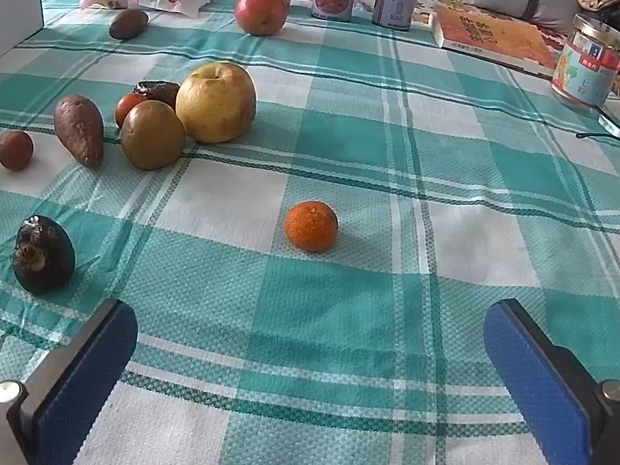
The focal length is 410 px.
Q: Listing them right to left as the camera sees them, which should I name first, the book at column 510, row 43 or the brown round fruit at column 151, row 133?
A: the book
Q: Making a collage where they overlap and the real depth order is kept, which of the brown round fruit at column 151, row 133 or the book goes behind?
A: the book
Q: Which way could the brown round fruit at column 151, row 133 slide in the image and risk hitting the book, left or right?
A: right
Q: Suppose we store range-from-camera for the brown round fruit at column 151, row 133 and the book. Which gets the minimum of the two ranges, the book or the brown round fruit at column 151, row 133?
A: the brown round fruit
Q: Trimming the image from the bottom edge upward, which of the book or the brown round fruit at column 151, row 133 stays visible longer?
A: the book
